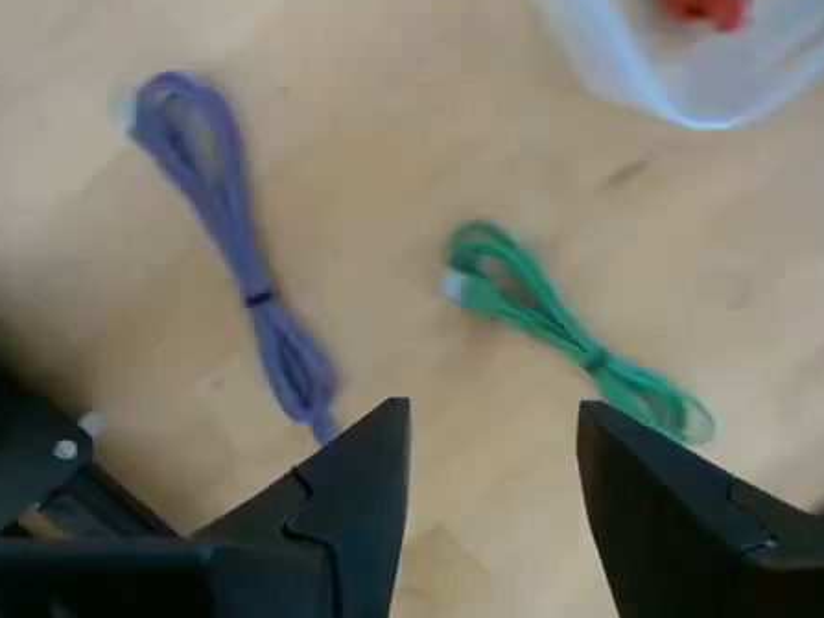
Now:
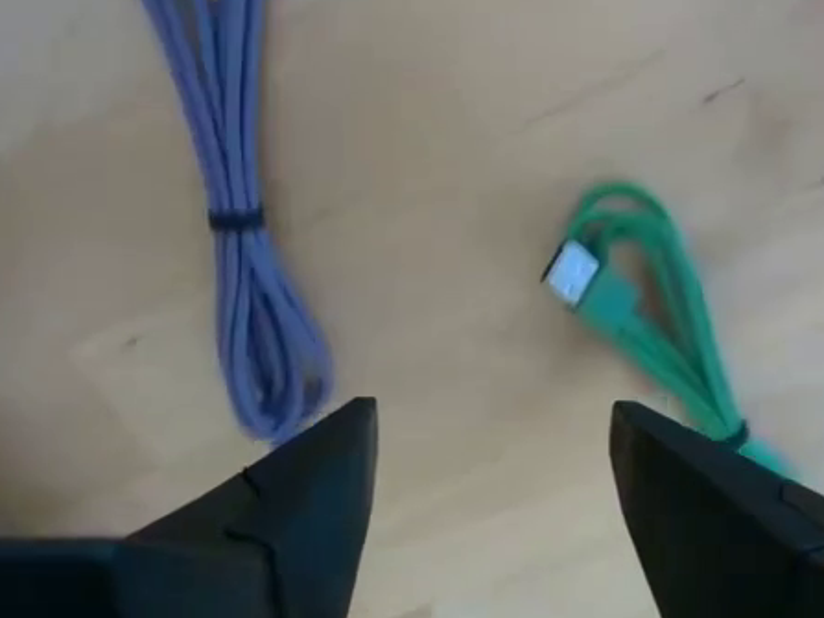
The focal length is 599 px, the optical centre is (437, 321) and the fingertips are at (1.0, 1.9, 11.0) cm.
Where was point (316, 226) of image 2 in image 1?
[304, 291]
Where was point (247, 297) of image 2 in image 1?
[275, 343]
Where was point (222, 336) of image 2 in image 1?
[266, 368]
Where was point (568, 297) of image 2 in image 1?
[456, 299]
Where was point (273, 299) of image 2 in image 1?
[291, 341]
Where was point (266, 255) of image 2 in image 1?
[280, 315]
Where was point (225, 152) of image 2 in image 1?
[244, 261]
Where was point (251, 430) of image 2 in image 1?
[296, 421]
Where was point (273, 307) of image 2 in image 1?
[292, 345]
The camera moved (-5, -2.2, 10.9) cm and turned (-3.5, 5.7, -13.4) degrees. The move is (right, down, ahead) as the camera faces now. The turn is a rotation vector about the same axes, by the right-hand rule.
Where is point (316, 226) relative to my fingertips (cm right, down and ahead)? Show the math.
Same point in image 1: (304, 291)
Lens distortion: small
Corrected for the turn = (304, 291) rotated by (3.5, -5.7, 13.4) degrees = (255, 215)
Parallax in x = 255 - 316 = -61 px
Pixels from centre = 255 - 437 = -182 px
Depth = (focal length * move right - pixels from centre * move ahead) / parallax = (599 * (-5) - (-182) * 10.9) / (-61) = (-2995 - (-1983.8)) / (-61) = -1011.2 / (-61) = 16.6 cm
Right of the camera = (x - centre x) * depth / focal length = (316 - 437) * 16.6 / 599 = -3.4 cm
Down from the camera = (y - centre y) * depth / focal length = (226 - 321) * 16.6 / 599 = -2.6 cm
Offset = (right, down, depth) - fingertips = (-3.4, -2.6, 16.6) - (1.0, 1.9, 11.0) = (-4.4, -4.5, 5.6) cm
Is that point where the fingertips would close? no
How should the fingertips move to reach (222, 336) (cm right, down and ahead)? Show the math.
Same point in image 1: (266, 368)
Lens distortion: small
Corrected for the turn = (266, 368) rotated by (3.5, -5.7, 13.4) degrees = (198, 283)
Parallax in y = 283 - 336 = -53 px
Pixels from centre = 283 - 321 = -38 px
Depth = (focal length * move down - pixels from centre * move ahead) / parallax = (599 * (-2.2) - (-38) * 10.9) / (-53) = (-1317.8 - (-414.2)) / (-53) = -903.6 / (-53) = 17.0 cm
Right of the camera = (x - centre x) * depth / focal length = (222 - 437) * 17.0 / 599 = -6.1 cm
Down from the camera = (y - centre y) * depth / focal length = (336 - 321) * 17.0 / 599 = 0.4 cm
Offset = (right, down, depth) - fingertips = (-6.1, 0.4, 17.0) - (1.0, 1.9, 11.0) = (-7.1, -1.5, 6.0) cm
Is that point where the fingertips would close? no
